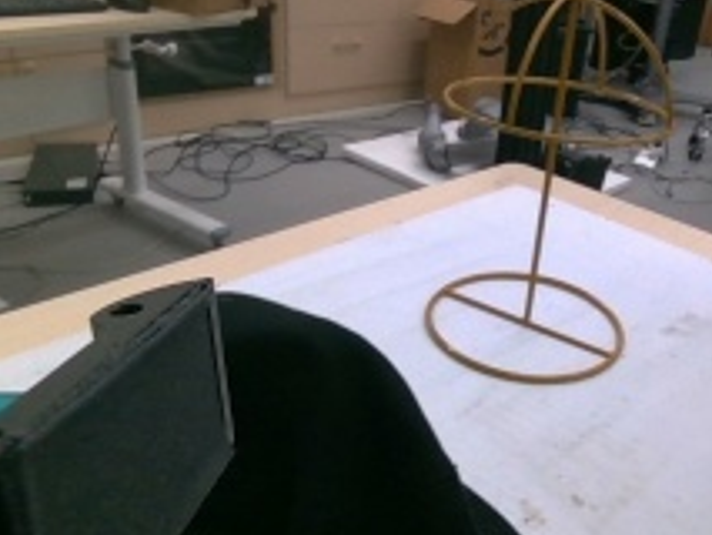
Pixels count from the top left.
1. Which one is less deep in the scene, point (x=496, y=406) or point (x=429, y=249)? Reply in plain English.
In the depth comparison of point (x=496, y=406) and point (x=429, y=249), the closer one is point (x=496, y=406).
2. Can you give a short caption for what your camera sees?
A gold wire stand sits on a white-covered table in a cluttered workspace.
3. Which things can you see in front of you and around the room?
I can see a gold wire stand, a table with a white covering, black fabric, a dark gripper part, a desk leg, tangled cables and a cardboard box.
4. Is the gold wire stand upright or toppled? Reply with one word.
Upright
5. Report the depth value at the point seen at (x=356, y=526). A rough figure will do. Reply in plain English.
The z-distance from the camera to the point seen at (x=356, y=526) is 26 cm.
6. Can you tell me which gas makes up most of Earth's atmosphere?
Nitrogen
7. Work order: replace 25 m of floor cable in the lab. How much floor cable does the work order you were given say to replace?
The work order says to replace 25 m of floor cable.
